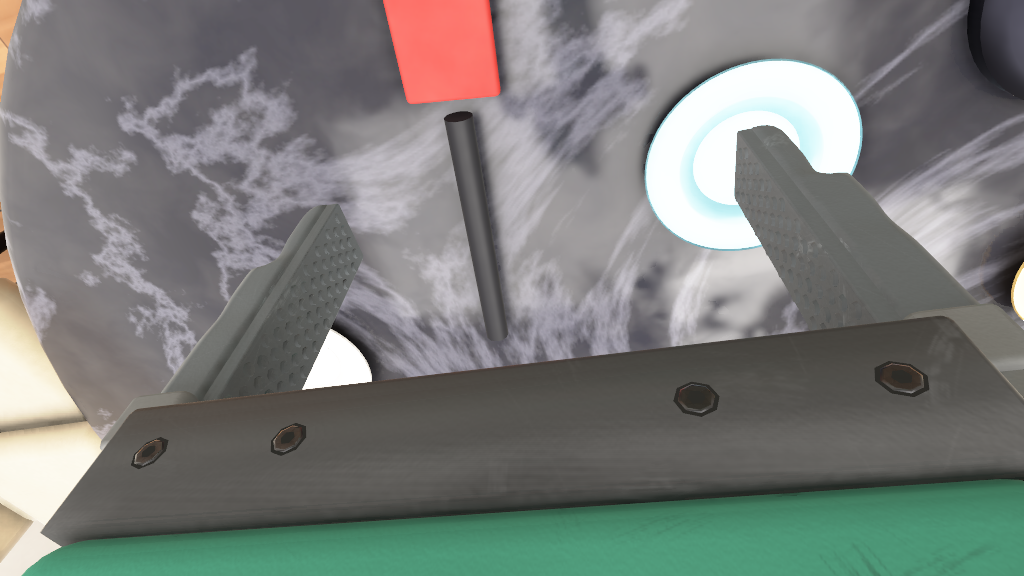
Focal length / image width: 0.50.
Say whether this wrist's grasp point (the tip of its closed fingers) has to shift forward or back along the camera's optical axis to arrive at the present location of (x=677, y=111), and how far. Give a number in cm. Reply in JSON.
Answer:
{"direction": "forward", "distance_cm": 11.8}

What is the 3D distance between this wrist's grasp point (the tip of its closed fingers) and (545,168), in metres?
0.16

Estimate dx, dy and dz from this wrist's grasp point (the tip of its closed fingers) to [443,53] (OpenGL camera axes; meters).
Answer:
(-0.039, 0.090, -0.107)

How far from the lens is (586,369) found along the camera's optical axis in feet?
0.21

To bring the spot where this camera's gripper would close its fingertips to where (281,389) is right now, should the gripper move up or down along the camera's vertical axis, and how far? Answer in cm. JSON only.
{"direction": "down", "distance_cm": 4.8}

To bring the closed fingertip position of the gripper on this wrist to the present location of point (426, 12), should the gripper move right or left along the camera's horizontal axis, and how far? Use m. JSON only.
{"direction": "left", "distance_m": 0.046}

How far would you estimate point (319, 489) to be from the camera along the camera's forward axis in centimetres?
6.0

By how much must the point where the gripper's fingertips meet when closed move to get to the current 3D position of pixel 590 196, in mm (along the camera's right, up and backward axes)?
(42, 30, -165)

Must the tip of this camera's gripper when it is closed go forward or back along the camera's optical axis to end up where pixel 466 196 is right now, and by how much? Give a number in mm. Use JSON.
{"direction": "forward", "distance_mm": 153}

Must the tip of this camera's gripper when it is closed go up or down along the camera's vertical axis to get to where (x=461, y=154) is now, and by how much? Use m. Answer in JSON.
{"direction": "up", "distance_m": 0.048}

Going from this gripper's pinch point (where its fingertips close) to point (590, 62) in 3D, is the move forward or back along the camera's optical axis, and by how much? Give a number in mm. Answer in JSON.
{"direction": "forward", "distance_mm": 118}

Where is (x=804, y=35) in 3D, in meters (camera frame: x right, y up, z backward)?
(0.141, 0.122, -0.253)

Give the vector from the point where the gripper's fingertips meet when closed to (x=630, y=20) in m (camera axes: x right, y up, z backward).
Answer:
(0.052, 0.105, -0.104)

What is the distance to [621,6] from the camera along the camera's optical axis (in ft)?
0.82

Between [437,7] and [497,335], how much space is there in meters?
0.21

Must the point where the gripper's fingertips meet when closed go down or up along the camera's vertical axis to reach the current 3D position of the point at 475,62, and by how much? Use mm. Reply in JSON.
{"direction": "up", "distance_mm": 86}

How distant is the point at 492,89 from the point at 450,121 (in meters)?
0.03

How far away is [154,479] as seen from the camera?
6.7 centimetres

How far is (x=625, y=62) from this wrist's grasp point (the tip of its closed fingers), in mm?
156
